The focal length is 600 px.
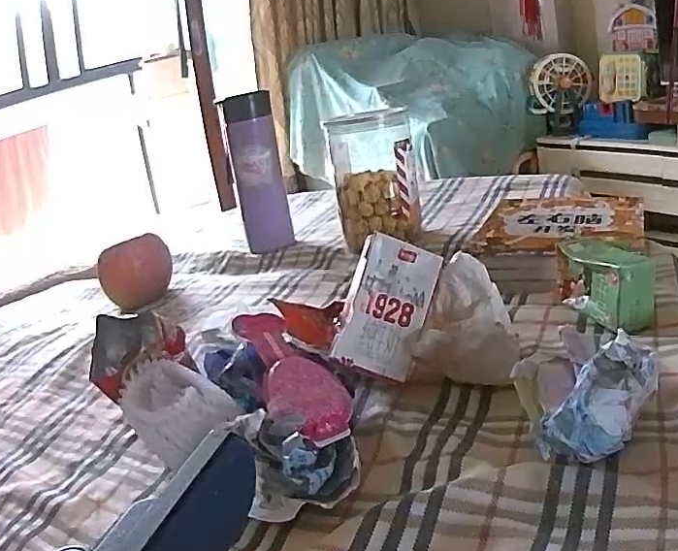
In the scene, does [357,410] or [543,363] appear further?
[357,410]

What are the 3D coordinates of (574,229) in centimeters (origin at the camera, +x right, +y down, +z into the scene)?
(21.8, -4.3, 52.6)

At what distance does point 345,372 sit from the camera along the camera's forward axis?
355mm

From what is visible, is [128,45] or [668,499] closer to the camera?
[668,499]

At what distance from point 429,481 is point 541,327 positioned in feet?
0.535

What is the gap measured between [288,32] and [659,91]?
169.3cm

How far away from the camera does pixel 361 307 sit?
14.38 inches

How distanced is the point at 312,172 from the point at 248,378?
2382 mm

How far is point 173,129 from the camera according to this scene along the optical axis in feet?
12.903

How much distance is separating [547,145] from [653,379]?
2.067 meters

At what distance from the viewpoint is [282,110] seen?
8.917ft

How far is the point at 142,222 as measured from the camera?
4001 millimetres

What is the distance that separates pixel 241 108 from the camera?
711 millimetres

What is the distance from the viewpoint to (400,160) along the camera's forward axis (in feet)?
2.101

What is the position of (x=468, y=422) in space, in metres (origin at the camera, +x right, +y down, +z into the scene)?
(0.072, 0.086, 0.334)

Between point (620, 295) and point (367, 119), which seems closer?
point (620, 295)

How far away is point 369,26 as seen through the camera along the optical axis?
115.08 inches

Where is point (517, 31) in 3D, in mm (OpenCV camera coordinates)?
(751, -1093, 2422)

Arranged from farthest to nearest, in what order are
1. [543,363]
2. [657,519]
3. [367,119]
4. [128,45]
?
[128,45] → [367,119] → [543,363] → [657,519]

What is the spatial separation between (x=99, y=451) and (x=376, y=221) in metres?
0.390

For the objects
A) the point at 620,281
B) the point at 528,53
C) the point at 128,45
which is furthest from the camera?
the point at 128,45

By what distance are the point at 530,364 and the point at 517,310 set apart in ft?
0.487

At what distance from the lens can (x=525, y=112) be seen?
217.7cm
